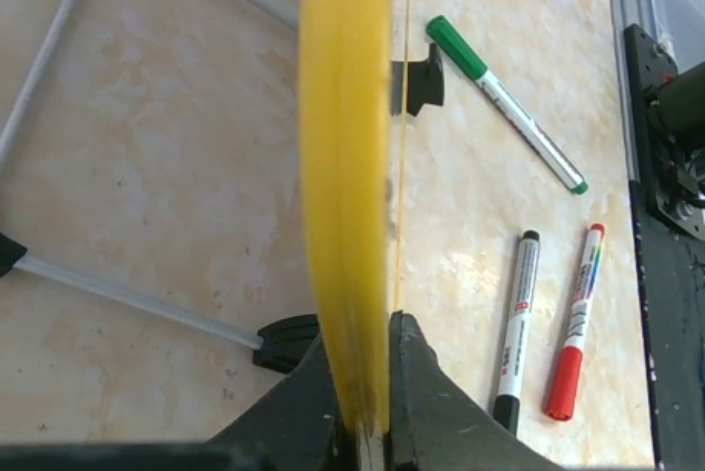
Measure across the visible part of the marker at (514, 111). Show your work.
Actual size ≈ 14.3 cm
Edge pixels: (431, 20), (585, 189)
Size in pixels = sqrt((585 - 431)^2 + (189 - 20)^2) = 229 px
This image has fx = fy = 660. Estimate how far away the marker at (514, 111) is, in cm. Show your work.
Depth = focal length * actual size / size in pixels = 660 * 14.3 / 229 = 41.2 cm
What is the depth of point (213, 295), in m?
0.23
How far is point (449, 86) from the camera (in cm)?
37.3
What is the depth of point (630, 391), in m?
0.38
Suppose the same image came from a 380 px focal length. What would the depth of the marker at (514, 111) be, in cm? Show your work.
Depth = focal length * actual size / size in pixels = 380 * 14.3 / 229 = 23.7 cm
